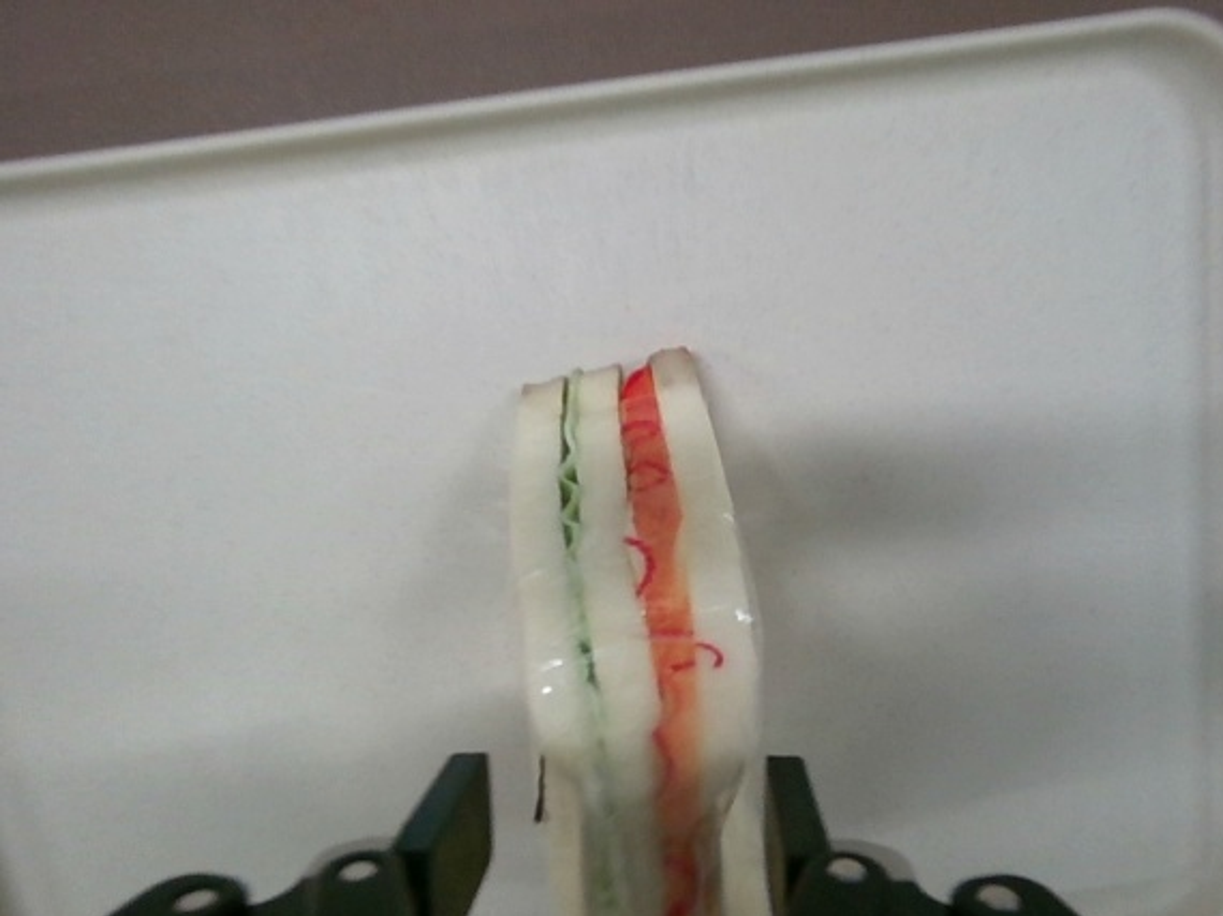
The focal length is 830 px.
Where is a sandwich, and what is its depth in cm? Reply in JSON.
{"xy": [640, 711], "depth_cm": 15.8}
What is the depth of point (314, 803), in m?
0.243
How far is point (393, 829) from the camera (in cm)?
24.6
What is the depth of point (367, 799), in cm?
24.3
